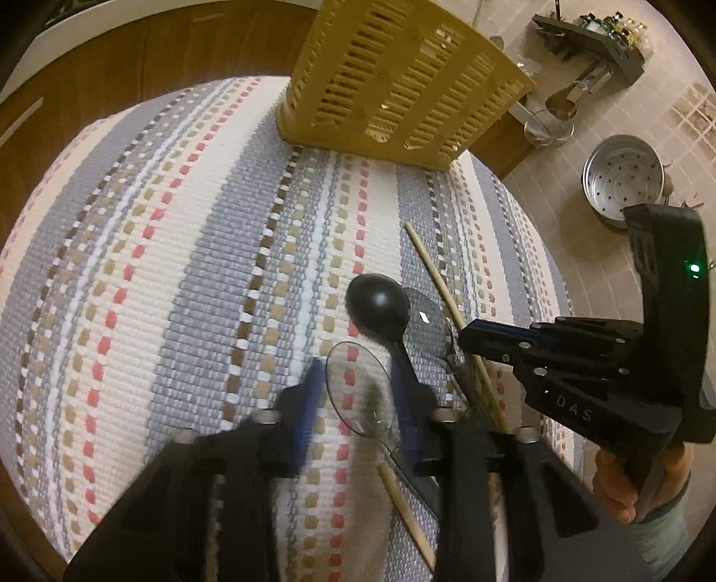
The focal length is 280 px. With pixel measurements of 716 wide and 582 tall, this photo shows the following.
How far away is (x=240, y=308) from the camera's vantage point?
12.9 centimetres

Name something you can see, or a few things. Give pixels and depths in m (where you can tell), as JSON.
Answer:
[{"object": "black spoon", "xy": [377, 302], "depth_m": 0.155}, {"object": "steel steamer pot", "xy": [625, 177]}, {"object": "grey clear spoon", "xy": [429, 319]}, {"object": "striped woven mat", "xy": [179, 269], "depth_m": 0.121}, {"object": "yellow slotted utensil basket", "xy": [402, 84], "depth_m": 0.156}, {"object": "wooden chopstick", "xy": [436, 280], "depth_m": 0.193}]

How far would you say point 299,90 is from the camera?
6.24 inches

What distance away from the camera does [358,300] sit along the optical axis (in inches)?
6.06

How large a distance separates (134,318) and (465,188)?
1.058 feet

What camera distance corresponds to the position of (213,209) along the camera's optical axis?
142mm

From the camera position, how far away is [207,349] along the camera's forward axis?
11.4cm

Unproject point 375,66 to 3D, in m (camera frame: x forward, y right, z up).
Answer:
(0.139, 0.012, 0.156)

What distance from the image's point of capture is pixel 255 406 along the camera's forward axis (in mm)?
114

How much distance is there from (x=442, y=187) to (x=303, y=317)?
20.2 cm

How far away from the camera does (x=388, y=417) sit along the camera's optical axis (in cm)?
14.0

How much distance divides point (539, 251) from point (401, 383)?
337mm

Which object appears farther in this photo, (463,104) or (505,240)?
(505,240)

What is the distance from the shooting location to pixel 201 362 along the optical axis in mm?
110

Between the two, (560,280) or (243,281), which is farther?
(560,280)

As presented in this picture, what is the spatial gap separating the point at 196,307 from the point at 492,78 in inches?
10.42

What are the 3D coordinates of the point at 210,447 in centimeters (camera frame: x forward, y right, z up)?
(6.2, -4.3, -4.3)

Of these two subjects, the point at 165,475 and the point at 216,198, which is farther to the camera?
the point at 216,198
